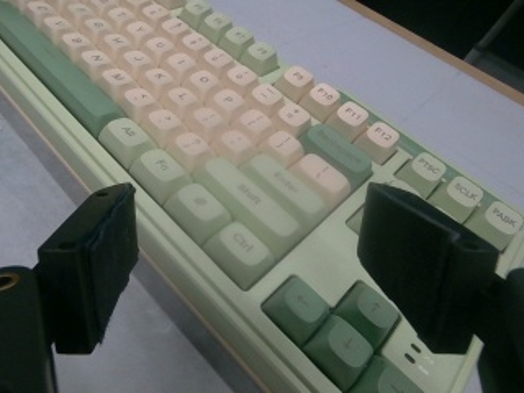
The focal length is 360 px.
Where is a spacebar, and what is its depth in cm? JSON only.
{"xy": [94, 110], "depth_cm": 16.1}
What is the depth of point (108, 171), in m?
0.149
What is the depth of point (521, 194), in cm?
24.5
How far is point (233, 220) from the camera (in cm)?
14.4
